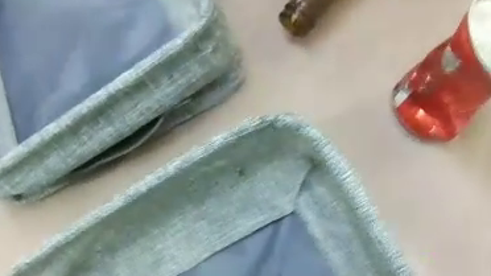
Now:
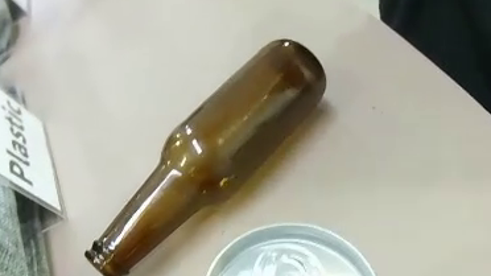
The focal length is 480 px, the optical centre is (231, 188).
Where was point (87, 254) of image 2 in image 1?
[282, 14]
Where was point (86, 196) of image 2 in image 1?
out of view
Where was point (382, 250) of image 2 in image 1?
hidden
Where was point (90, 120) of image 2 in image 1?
out of view
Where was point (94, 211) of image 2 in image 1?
out of view
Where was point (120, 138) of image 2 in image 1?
out of view
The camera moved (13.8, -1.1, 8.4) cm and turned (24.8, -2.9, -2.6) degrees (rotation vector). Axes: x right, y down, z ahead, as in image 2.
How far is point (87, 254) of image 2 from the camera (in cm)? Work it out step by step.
In image 1: (282, 14)
Lens distortion: too large to triangulate
Depth ≈ 26.4 cm
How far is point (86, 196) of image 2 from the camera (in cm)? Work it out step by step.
In image 1: out of view, so can't triangulate
Depth ≈ 33.8 cm
